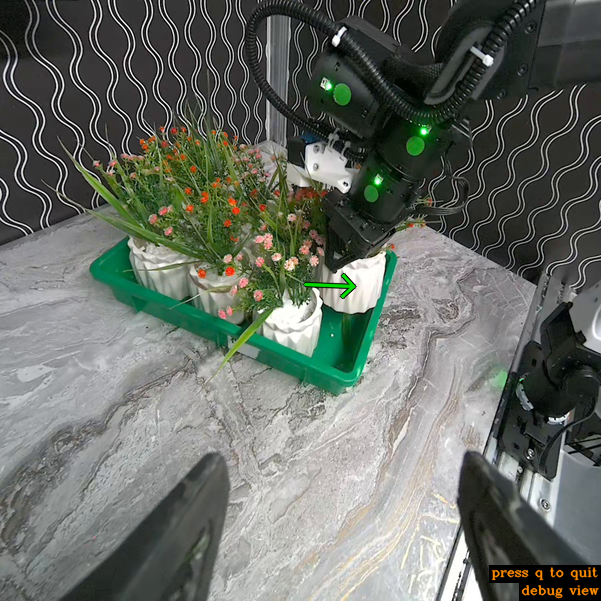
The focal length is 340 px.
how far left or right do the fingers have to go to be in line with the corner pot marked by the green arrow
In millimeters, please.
My estimate is 10 millimetres right.
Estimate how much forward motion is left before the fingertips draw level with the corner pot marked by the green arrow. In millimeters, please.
Approx. 309 millimetres.
